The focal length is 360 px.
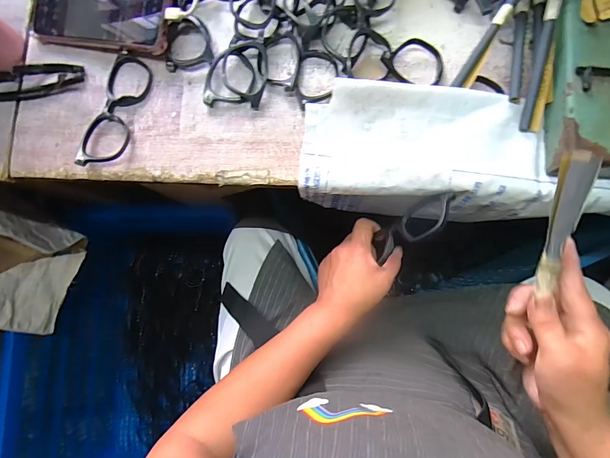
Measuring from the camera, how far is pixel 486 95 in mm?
359

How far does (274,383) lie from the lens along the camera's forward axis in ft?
1.090

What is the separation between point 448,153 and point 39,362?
35.12 inches

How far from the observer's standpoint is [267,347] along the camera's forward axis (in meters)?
0.370

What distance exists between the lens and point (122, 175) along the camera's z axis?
0.394 m

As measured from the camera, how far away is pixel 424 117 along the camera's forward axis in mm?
362

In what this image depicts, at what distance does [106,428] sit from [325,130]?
1104 millimetres

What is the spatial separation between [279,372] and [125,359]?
2.980ft

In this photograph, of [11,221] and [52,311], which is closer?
[11,221]

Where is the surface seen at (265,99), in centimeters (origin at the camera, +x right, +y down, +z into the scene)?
(-4.2, -14.0, 39.2)

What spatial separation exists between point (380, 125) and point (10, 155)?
40.4cm

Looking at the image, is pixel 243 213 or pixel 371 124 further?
pixel 243 213

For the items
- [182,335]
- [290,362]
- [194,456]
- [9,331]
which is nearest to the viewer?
[194,456]

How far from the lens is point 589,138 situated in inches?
12.65

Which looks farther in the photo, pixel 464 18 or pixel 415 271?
pixel 415 271

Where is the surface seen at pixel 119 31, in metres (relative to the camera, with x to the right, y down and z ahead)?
(-0.197, -0.210, 0.386)

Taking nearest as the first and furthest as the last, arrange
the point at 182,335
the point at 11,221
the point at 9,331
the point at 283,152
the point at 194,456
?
the point at 194,456 → the point at 283,152 → the point at 11,221 → the point at 9,331 → the point at 182,335

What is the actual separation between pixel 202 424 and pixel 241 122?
11.57 inches

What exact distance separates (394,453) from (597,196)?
0.324 meters

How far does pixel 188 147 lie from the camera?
1.283 ft

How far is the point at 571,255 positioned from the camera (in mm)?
284

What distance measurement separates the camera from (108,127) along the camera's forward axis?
1.304 feet

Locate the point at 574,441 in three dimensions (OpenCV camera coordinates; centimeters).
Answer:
(20.8, 16.4, 28.1)
